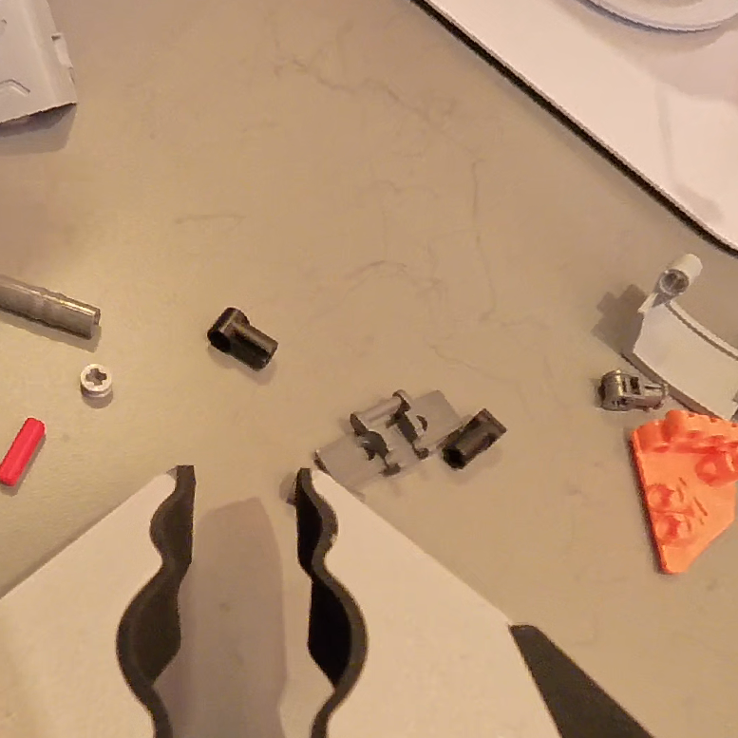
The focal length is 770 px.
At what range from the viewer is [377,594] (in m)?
0.096

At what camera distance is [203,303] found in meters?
0.197

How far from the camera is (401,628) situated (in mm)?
90

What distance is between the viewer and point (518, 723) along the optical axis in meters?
0.078

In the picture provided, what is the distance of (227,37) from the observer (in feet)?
0.812

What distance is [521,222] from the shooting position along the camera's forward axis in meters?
0.243

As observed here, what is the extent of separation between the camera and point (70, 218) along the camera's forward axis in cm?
19.8
